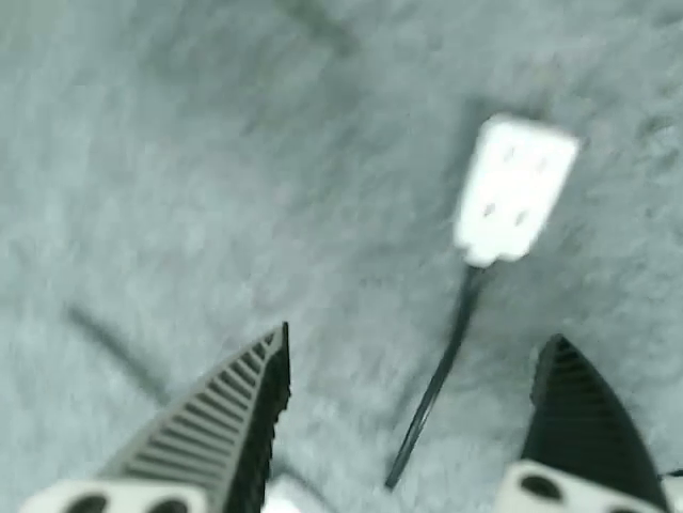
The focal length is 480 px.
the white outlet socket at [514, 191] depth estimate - 6.8 in
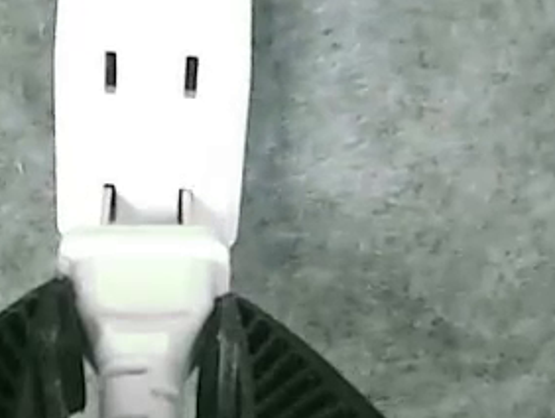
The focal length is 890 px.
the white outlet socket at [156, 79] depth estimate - 4.9 in
